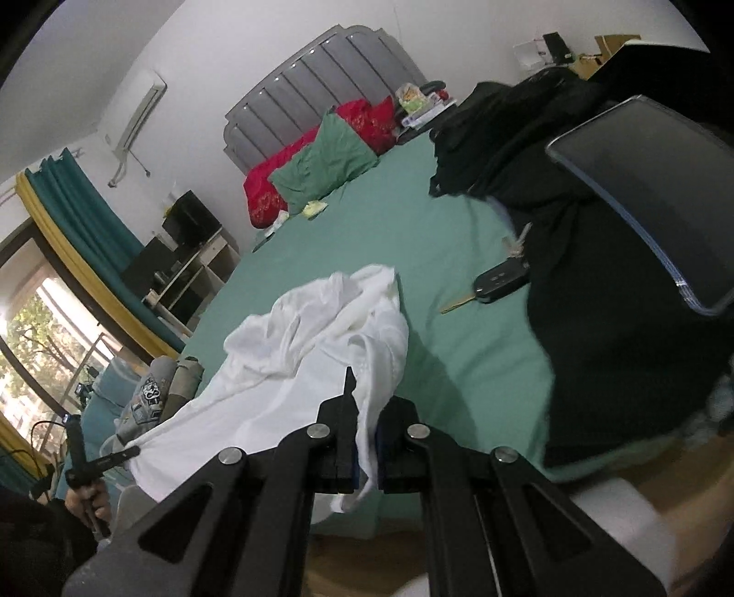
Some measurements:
- whats closer to the camera the surface at <339, 413> or the surface at <229, 203>
Return JSON.
- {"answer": "surface at <339, 413>"}
- whats closer to the camera the surface at <217, 214> or the surface at <530, 291>
Return JSON.
- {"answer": "surface at <530, 291>"}
- whats closer to the camera the surface at <321, 231> or the surface at <592, 207>
Return JSON.
- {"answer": "surface at <592, 207>"}
- camera to the surface at <373, 458> distance pls
Use mm. Return JSON.
- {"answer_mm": 72}
- How far are the surface at <321, 231> and the surface at <217, 214> from each other? Use mm. Return JSON.
- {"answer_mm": 1757}
- Give the 3D distance separating the surface at <339, 413> and the surface at <373, 458>. Use mm. Return JSON.
- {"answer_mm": 20}
- Length of the straight line joining the surface at <530, 291> and the surface at <229, 203>? Use mm. Return JSON.
- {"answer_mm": 2368}
